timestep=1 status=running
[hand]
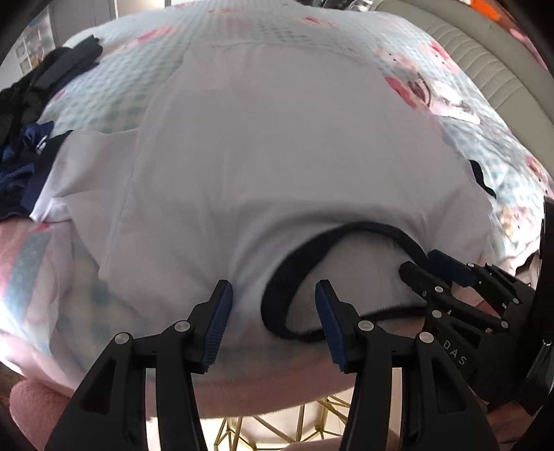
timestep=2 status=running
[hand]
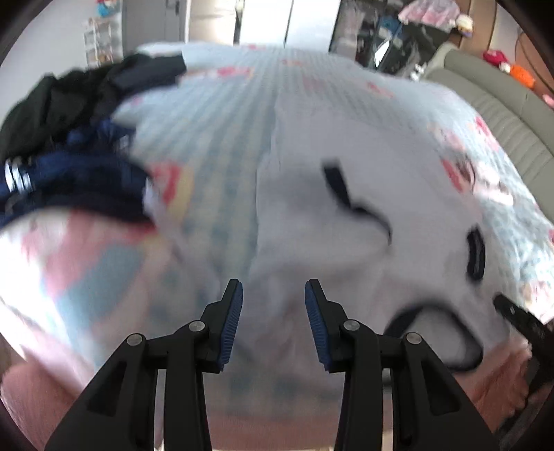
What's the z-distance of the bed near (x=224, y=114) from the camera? Roughly 30.2 cm
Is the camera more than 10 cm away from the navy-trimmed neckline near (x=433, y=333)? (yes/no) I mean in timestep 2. Yes
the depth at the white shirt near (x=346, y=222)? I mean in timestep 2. Roughly 17.6 cm
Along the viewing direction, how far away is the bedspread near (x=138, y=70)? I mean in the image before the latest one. Roughly 21.5 cm
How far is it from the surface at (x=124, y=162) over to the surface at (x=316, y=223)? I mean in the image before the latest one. Roughly 16.1 cm
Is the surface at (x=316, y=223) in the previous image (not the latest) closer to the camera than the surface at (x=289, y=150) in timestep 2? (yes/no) Yes
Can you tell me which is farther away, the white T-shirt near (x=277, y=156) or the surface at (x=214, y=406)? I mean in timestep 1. The white T-shirt near (x=277, y=156)
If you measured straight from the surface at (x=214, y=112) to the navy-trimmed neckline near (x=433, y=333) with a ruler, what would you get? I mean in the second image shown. Roughly 41.1 cm
